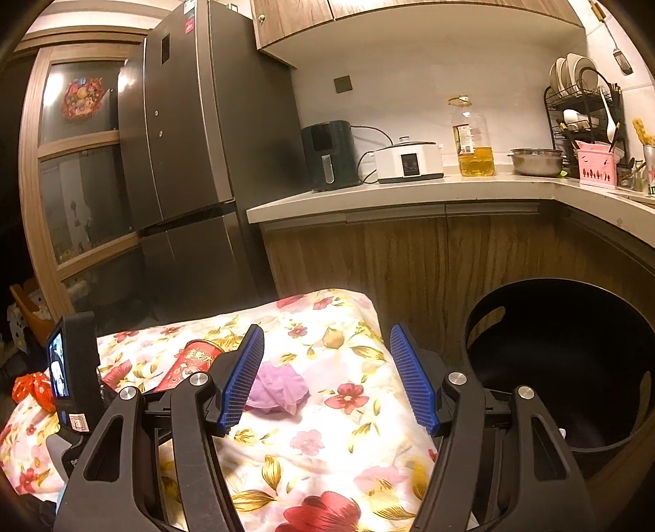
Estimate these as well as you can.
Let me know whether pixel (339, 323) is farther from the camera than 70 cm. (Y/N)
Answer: N
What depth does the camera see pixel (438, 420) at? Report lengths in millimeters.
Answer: roughly 62 mm
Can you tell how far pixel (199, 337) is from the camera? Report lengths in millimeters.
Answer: roughly 389 mm
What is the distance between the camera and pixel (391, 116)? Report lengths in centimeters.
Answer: roughly 105.4 cm
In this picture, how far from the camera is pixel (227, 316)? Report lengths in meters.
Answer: roughly 0.475 m
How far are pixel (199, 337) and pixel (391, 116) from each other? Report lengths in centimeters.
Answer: roughly 121.6 cm
